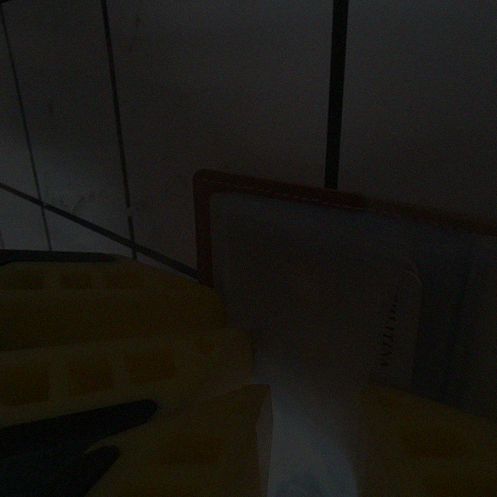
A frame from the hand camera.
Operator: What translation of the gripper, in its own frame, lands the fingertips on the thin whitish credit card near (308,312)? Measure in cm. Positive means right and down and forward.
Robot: [-0.1, -1.8, 1.0]
